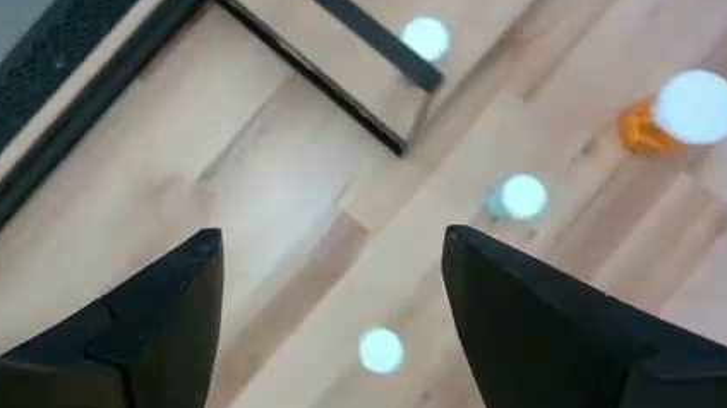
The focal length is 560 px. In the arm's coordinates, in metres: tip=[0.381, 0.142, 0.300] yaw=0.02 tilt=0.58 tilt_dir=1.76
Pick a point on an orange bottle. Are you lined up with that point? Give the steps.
Orange bottle: at (683, 115)
Spot straight below the gripper: (343, 273)
Gap right in the picture ≈ 0.207 m
Gap up in the picture ≈ 0.091 m
Picture right, in the arm's axes = (cos(yaw), sin(yaw)) = (cos(0.02), sin(0.02)) = (1.000, 0.020)
Picture up, in the arm's axes = (-sin(yaw), cos(yaw)) = (-0.020, 1.000)
Move = gap right * picture right + gap up * picture up = 0.207 * (1.000, 0.020) + 0.091 * (-0.020, 1.000) = (0.205, 0.095) m
Goal = tip + move = (0.381, 0.142) + (0.205, 0.095) = (0.586, 0.237) m
Distance to move = sqrt(0.205^2 + 0.095^2) = 0.226 m
Lined up (within 0.02 m)? 0.226 >= 0.02, so no
